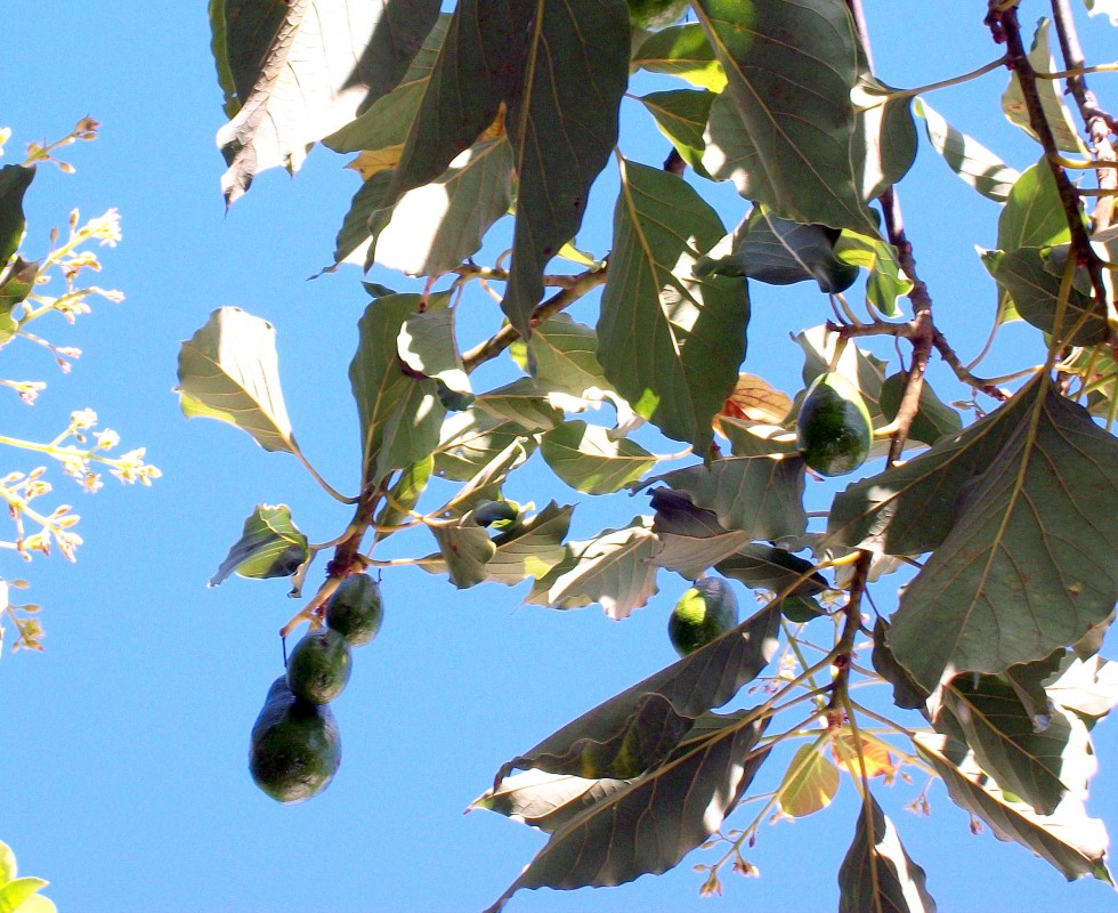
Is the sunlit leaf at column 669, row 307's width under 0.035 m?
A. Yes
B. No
B.
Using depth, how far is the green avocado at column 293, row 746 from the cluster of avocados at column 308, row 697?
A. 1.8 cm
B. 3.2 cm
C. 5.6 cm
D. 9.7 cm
B.
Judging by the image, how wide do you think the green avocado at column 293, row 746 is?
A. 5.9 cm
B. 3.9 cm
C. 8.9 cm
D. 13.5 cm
A.
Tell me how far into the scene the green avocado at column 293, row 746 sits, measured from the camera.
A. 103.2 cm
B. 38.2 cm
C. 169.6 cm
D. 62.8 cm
A.
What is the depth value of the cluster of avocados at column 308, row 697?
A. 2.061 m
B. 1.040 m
B.
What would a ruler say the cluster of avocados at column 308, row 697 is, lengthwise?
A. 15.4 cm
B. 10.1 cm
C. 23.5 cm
A.
